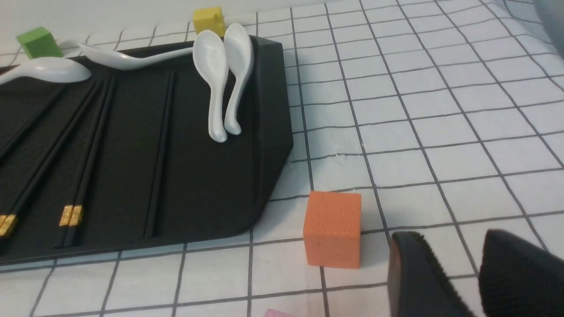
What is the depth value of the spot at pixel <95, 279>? I'd estimate 303 millimetres.
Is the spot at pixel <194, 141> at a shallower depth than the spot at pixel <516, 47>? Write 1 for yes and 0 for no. 1
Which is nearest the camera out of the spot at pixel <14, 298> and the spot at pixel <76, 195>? Looks like the spot at pixel <14, 298>.
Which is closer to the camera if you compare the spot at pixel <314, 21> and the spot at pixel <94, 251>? The closer one is the spot at pixel <94, 251>.
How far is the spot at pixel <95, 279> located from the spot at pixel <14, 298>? Just about 62 millimetres.
